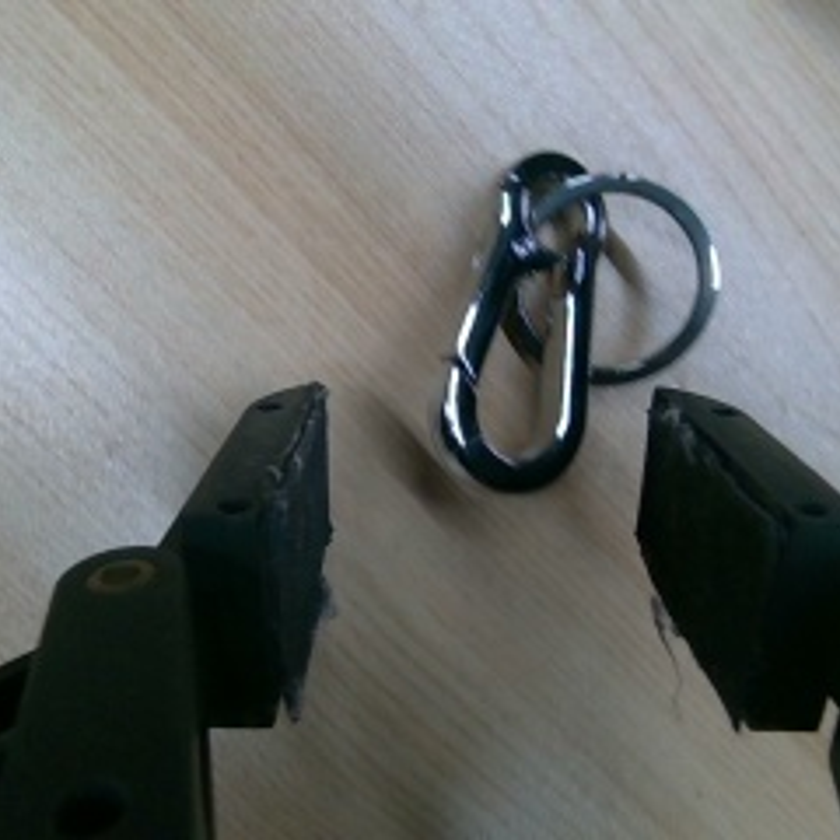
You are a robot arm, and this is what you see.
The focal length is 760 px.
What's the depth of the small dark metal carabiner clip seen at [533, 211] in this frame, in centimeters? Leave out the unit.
10.8

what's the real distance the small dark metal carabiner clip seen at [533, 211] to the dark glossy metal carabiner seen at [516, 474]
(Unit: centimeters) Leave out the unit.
3.7

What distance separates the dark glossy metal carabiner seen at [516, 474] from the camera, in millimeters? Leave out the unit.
109

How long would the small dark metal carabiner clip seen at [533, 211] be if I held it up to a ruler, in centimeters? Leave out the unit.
4.9

